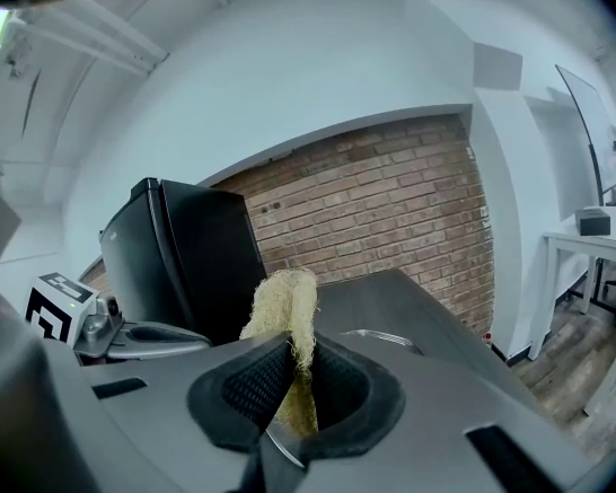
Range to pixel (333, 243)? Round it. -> 80 cm.
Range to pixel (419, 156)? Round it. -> 68 cm.
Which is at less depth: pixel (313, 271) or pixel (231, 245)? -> Pixel (231, 245).
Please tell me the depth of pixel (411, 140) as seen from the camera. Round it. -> 67 cm.
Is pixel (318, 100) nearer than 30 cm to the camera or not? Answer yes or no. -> No.
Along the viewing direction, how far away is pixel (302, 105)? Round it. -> 60 cm.
